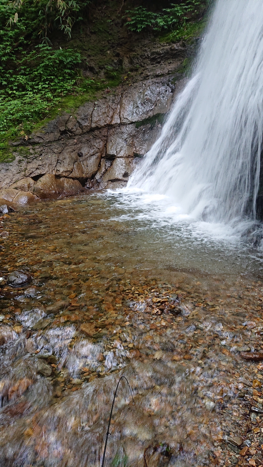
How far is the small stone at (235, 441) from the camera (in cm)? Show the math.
Endpoints: (228, 438), (242, 442)
True size: about 9.1 cm
Apparent size = sqrt((242 - 228)^2 + (442 - 438)^2) = 15 px
Focal length: about 260 px
Distance = focal length * true size / apparent size = 260 * 9.1 / 15 = 157.7 cm
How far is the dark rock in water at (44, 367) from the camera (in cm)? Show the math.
Endpoints: (44, 359), (44, 376)
True size: about 14.5 cm
Apparent size = 376 - 359 = 17 px
Distance = focal length * true size / apparent size = 260 * 14.5 / 17 = 221.8 cm
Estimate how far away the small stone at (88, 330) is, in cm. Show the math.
Endpoints: (80, 329), (95, 329)
True size: about 15.4 cm
Apparent size = 95 - 80 = 15 px
Distance = focal length * true size / apparent size = 260 * 15.4 / 15 = 266.9 cm
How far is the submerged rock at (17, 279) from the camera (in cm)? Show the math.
Endpoints: (7, 280), (31, 276)
True size: about 32.1 cm
Apparent size = sqrt((31 - 7)^2 + (280 - 276)^2) = 24 px
Distance = focal length * true size / apparent size = 260 * 32.1 / 24 = 347.8 cm
